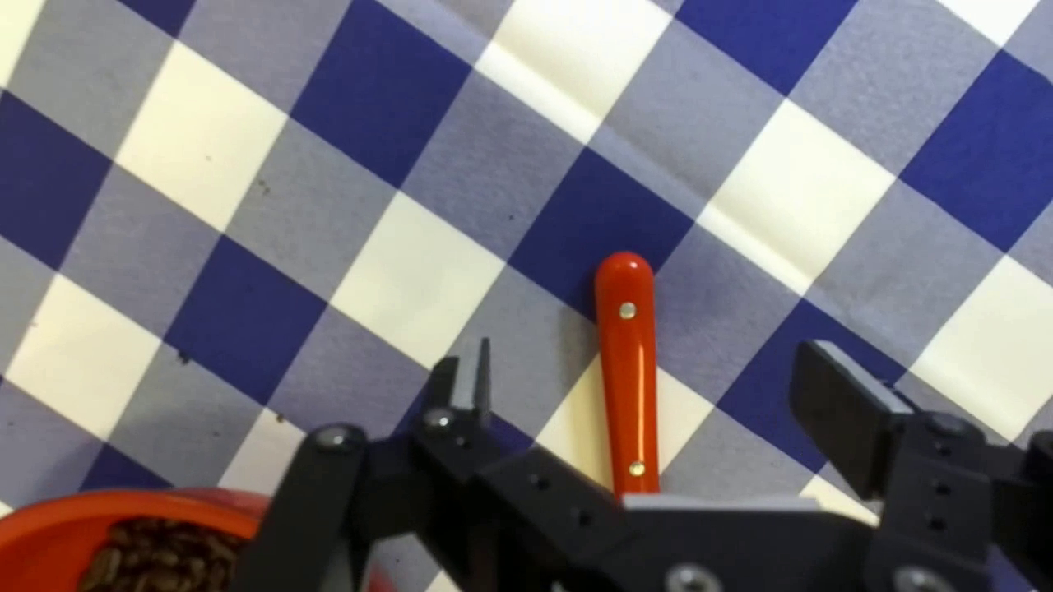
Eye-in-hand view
Question: For a two-finger grasp, how wide is the orange-red handle at <626, 371>? Report lengths in centimetres.
Answer: 1.6

Question: I want to know how far the orange-red handle at <626, 371> is from the camera. Report lengths in centimetres.
Answer: 18.1

Question: Before I go further, how long is the orange-red handle at <626, 371>? Report lengths in centimetres.
Answer: 7.6

Question: What's the camera depth reading for the red bowl at <90, 505>? Report lengths in centimetres.
Answer: 14.9

